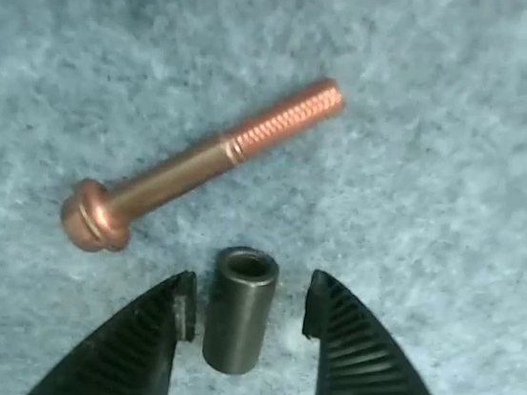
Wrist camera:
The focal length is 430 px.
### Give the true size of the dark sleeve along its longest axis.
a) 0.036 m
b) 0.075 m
a

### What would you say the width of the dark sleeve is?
0.017 m

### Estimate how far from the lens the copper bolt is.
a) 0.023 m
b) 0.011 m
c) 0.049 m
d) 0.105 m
d

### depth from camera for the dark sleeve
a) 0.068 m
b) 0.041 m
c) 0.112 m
c

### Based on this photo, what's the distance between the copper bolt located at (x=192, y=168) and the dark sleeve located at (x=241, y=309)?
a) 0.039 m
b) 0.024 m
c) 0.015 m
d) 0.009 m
a

